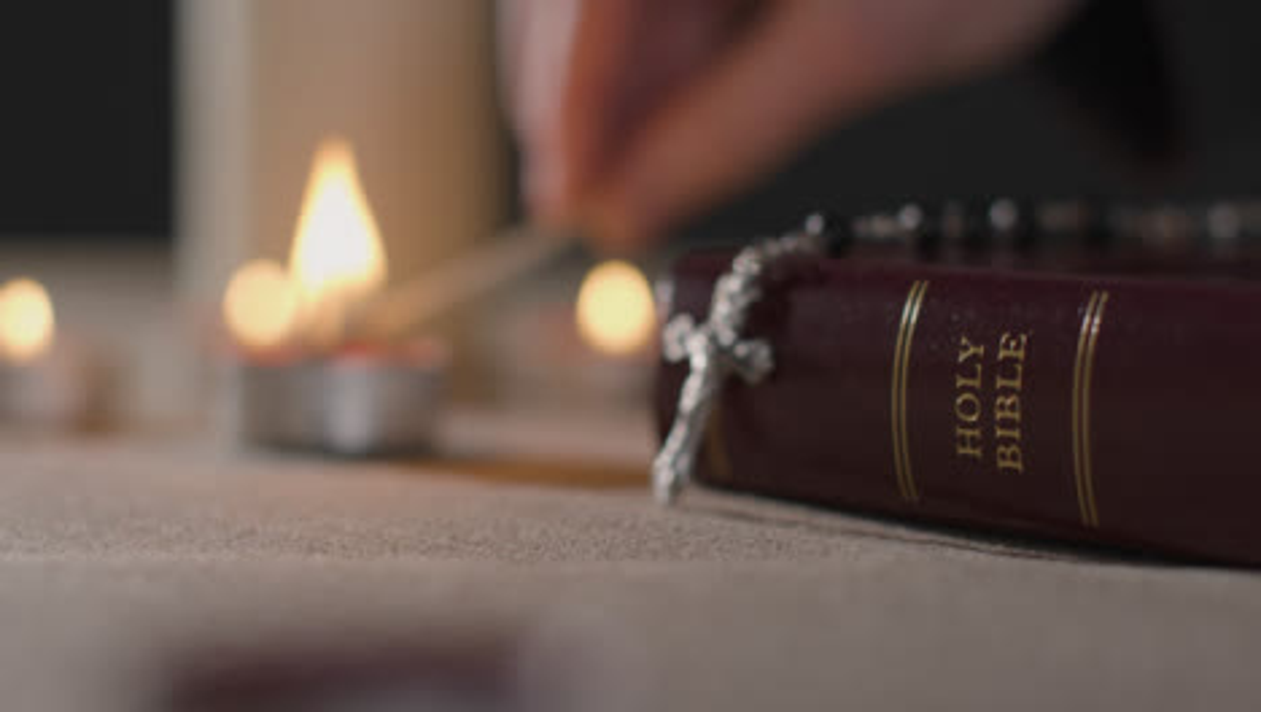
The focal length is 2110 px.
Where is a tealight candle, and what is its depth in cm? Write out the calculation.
Location: (319, 335)
Edge pixels: (321, 144), (346, 454)
Apparent size = √((346 - 321)² + (454 - 144)²) = 311 px
Actual size ≈ 5.2 cm
Depth = focal length × actual size / apparent size = 2110 × 5.2 / 311 = 35.3 cm
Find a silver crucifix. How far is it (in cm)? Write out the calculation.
Location: (720, 351)
Edge pixels: (653, 492), (812, 219)
Apparent size = √((812 - 653)² + (492 - 219)²) = 316 px
Actual size ≈ 4.3 cm
Depth = focal length × actual size / apparent size = 2110 × 4.3 / 316 = 28.7 cm
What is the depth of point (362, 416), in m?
0.346
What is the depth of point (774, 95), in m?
0.468
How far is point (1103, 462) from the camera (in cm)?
25.5
